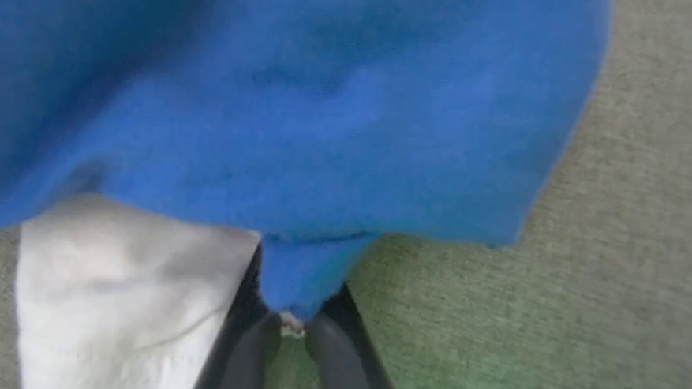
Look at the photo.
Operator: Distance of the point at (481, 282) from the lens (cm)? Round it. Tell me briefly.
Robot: About 11 centimeters.
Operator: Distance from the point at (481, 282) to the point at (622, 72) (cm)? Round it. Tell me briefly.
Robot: Best guess: 8 centimeters.
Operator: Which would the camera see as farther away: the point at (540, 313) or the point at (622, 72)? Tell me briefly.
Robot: The point at (622, 72) is further.
